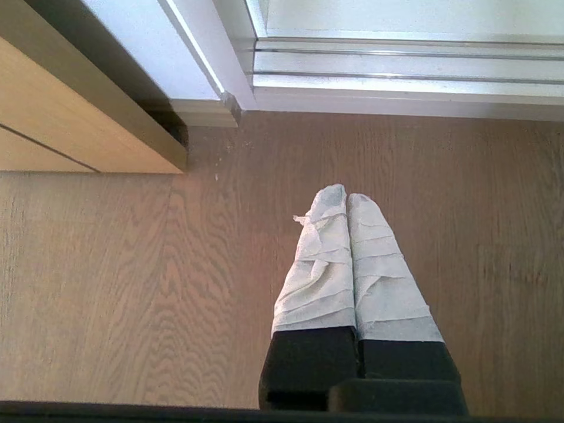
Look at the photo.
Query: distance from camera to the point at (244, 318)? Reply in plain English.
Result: That's 59.6 cm.
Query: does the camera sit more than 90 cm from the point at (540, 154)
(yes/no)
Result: no
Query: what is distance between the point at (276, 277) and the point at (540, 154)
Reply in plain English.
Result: approx 47.2 cm
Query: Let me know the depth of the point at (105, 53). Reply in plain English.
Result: The camera is 49.5 cm from the point at (105, 53).
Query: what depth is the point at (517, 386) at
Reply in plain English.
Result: The depth is 53.4 cm.
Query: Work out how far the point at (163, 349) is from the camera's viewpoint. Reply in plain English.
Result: I'd say 60.2 cm.
